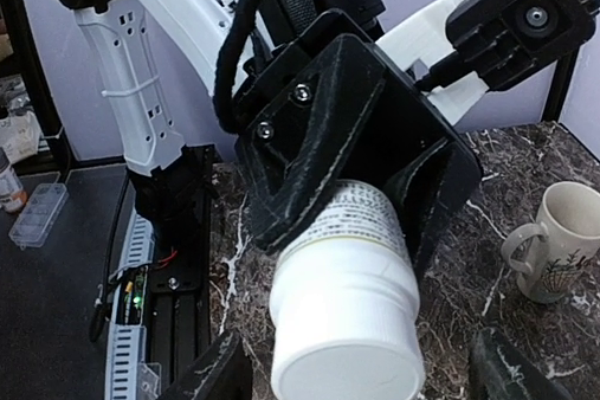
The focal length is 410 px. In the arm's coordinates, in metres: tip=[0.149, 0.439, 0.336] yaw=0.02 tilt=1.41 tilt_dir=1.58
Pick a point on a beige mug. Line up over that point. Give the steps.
Beige mug: pixel (576, 205)
Where the gripper would land: (360, 349)
Offset right in the image ≈ 0.270 m
Offset up in the image ≈ 0.269 m
Image right, in the arm's axes = (cos(yaw), sin(yaw)) = (cos(0.02), sin(0.02)) = (1.000, 0.020)
Image up, in the arm's axes = (-sin(yaw), cos(yaw)) = (-0.020, 1.000)
Move = offset right * image right + offset up * image up = 0.270 * (1.000, 0.020) + 0.269 * (-0.020, 1.000) = (0.265, 0.274) m
Goal = tip + move = (0.149, 0.439) + (0.265, 0.274) = (0.414, 0.713) m
Length of the move = sqrt(0.265^2 + 0.274^2) = 0.381 m
Lined up before the move (within 0.02 m)? 0.381 >= 0.02, so no
